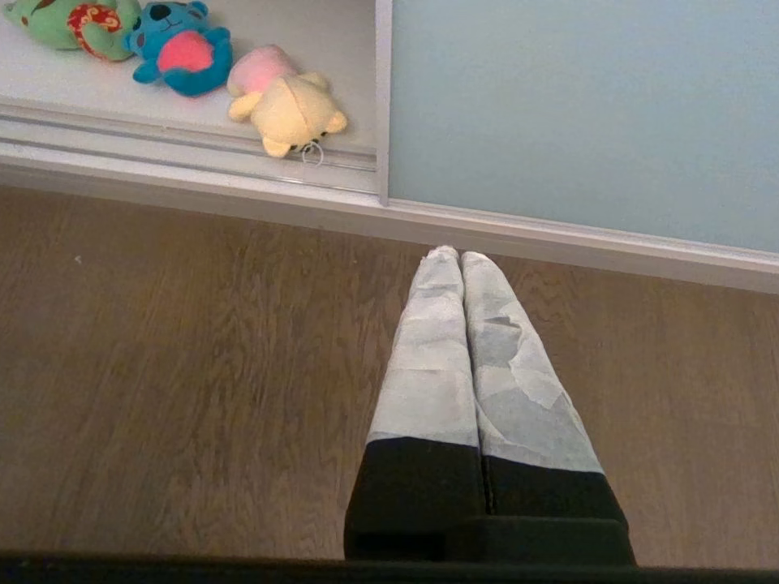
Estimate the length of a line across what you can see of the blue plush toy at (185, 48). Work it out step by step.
True size ~ 15.8 cm
Opposite edges: (131, 50), (231, 48)
Size in pixels = sqrt((231 - 131)**2 + (50 - 48)**2) = 100 px
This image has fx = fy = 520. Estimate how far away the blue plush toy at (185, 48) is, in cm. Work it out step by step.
Distance = focal length * true size / size in pixels = 520 * 15.8 / 100 = 82.2 cm
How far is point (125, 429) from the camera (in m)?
0.68
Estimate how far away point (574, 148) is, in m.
0.62
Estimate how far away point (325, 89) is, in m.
0.81
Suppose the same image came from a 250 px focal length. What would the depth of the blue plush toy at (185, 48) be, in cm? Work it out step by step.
Distance = focal length * true size / size in pixels = 250 * 15.8 / 100 = 39.5 cm
